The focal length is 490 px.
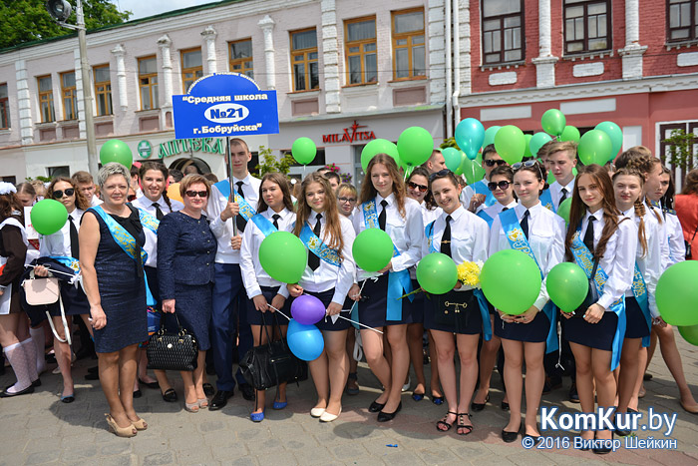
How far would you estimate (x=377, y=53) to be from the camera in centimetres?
1430

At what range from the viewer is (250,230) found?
382cm

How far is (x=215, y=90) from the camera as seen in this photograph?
4.09 metres

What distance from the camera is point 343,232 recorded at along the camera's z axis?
3682 mm

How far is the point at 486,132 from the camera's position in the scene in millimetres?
6441

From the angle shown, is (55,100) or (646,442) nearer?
(646,442)

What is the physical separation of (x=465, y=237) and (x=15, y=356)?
4095 millimetres

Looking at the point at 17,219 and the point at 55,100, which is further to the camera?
the point at 55,100

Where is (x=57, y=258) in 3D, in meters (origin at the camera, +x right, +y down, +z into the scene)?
(-2.58, 0.23, 4.36)

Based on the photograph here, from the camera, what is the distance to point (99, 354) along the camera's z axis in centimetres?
347

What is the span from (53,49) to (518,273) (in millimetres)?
21266

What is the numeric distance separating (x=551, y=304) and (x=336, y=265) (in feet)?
4.94

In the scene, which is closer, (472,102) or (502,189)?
(502,189)

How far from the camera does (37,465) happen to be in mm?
3238

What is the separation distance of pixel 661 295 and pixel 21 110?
22770 mm

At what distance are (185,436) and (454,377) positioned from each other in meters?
1.97

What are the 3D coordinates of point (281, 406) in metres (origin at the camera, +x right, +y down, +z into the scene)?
(-0.54, 1.38, 3.94)

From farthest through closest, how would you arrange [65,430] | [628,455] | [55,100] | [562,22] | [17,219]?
[55,100], [562,22], [17,219], [65,430], [628,455]

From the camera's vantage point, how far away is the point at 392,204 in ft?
12.5

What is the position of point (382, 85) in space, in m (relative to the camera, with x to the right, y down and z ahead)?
(0.97, -4.29, 14.35)

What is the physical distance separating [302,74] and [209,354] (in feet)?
40.0

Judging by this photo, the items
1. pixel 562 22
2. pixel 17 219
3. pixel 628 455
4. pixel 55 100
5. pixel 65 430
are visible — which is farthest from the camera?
pixel 55 100

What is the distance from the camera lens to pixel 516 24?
502 inches
